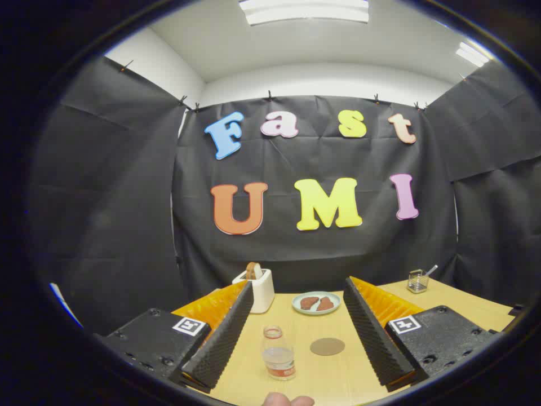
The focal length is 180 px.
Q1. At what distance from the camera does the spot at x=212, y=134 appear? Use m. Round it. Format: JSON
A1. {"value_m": 1.16}

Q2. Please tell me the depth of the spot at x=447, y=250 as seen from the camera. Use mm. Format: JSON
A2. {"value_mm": 738}

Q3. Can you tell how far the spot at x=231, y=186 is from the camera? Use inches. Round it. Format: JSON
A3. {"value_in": 41}

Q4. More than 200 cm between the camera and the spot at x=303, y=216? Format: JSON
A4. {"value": false}

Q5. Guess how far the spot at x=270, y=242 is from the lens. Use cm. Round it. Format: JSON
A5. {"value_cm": 93}

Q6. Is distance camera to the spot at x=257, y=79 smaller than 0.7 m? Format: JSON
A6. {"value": false}

